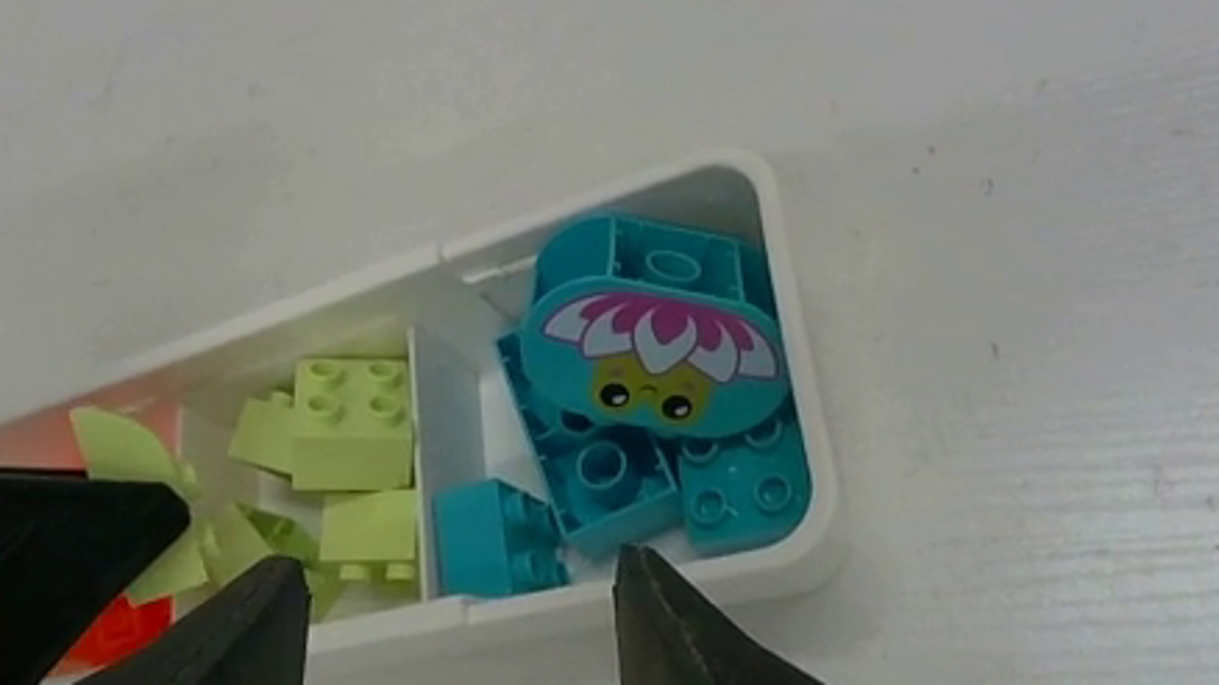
If objects were handed over in order from the top of the image to the bottom, which of the cyan-blue lego located at [649, 329] or the blue brick located at [750, 488] would be handed over last? Answer in JSON.
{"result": "the blue brick"}
Which side of the yellow-green lego located at [354, 399], right or left, should a spoon go if it must sit between the yellow-green lego located at [354, 399] and the cyan-blue lego located at [649, 329] in the picture? Answer in JSON.
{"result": "right"}
Suppose a robot labels objects in order along a horizontal pass, and the yellow-green lego located at [354, 399] gets an earlier label than the cyan-blue lego located at [649, 329]. Did it start at the right or left? Answer in JSON.
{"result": "left"}
